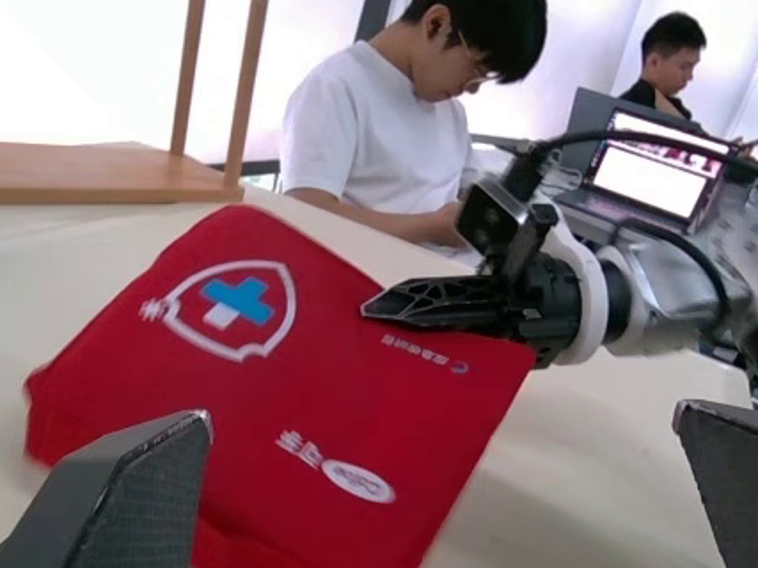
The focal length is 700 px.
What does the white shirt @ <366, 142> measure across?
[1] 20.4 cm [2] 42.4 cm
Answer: 1
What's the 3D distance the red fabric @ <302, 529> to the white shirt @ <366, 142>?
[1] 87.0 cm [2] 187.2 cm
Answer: 1
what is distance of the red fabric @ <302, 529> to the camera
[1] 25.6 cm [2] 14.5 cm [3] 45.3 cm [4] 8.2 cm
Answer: 1
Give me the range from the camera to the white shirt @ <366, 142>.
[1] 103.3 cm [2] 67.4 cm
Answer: 1
